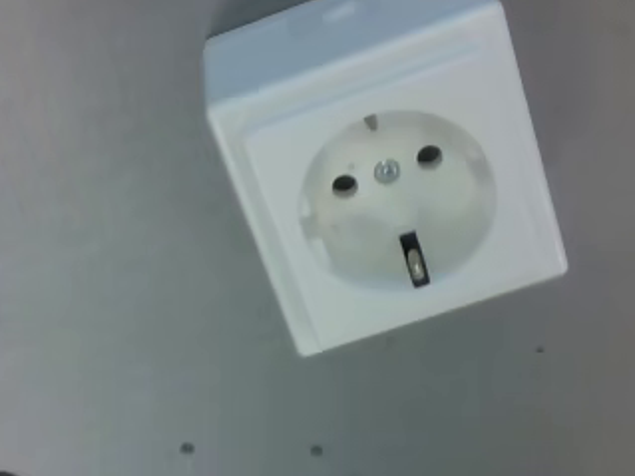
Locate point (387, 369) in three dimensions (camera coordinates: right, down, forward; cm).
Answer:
(1.9, 3.5, 32.1)

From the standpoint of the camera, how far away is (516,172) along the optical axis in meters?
0.247

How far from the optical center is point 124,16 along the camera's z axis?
27.9cm

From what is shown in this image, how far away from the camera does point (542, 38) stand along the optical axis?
28.9cm

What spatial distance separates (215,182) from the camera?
297mm

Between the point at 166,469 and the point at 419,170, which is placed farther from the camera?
the point at 166,469

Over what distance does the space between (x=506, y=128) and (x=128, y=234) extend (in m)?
0.104

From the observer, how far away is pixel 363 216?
0.876ft

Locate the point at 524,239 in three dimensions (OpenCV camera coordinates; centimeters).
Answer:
(4.3, 0.1, 25.3)

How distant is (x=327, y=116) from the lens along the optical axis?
239mm

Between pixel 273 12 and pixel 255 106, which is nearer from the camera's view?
pixel 255 106

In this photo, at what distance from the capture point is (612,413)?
332mm

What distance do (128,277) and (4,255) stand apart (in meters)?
0.031

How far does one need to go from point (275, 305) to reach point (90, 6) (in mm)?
87

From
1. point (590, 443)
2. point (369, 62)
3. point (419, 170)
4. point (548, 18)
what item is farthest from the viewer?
point (590, 443)

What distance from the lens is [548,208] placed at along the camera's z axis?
0.826 ft

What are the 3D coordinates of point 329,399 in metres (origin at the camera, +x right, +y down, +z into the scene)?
(0.003, 0.043, 0.324)

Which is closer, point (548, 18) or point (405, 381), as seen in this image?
point (548, 18)

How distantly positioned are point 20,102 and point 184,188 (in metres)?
0.043

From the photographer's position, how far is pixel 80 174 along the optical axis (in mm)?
294

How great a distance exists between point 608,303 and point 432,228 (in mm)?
75

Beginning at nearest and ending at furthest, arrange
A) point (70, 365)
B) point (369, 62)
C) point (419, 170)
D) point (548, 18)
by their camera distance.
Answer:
point (369, 62) < point (419, 170) < point (548, 18) < point (70, 365)

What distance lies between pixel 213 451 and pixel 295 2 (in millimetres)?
123
